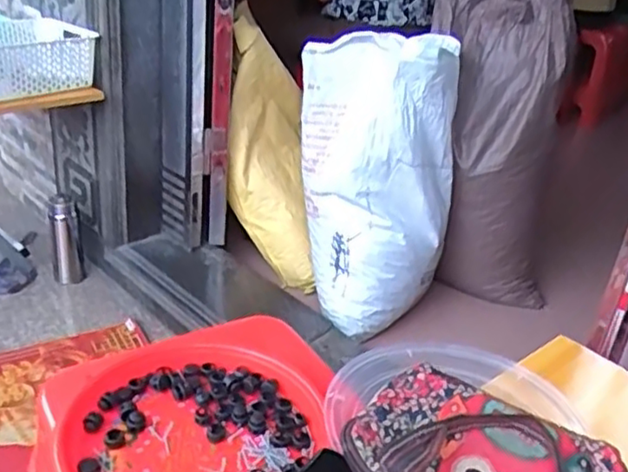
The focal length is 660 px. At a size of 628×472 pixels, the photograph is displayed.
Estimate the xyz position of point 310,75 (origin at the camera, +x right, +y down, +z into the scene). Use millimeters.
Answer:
(-7, -376, 1546)

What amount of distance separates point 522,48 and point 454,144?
0.265 m

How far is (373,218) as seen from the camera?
148.9cm

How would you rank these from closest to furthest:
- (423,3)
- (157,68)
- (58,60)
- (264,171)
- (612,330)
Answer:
(612,330) < (58,60) < (157,68) < (264,171) < (423,3)

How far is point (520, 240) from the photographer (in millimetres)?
1631

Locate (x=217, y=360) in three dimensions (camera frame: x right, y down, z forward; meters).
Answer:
(-0.100, 0.129, 0.680)

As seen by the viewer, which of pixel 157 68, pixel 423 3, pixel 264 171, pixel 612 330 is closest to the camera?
pixel 612 330

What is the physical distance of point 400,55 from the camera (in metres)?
1.400

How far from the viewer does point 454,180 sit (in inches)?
61.36

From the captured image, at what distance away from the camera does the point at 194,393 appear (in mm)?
646

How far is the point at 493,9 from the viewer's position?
1.540 m

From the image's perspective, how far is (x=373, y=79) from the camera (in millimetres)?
1436

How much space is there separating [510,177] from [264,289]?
2.091ft

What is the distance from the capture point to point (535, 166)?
1.538 metres

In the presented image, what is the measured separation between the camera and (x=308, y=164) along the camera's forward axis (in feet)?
5.267

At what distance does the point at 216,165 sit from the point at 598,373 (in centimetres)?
103.4

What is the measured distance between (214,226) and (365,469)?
51.09 inches

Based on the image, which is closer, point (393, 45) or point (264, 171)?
point (393, 45)

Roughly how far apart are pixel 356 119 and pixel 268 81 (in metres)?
0.297

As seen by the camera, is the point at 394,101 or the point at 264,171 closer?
the point at 394,101

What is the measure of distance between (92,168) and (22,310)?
0.376 metres

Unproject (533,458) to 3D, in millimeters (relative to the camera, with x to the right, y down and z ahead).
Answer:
(166, 168, 496)
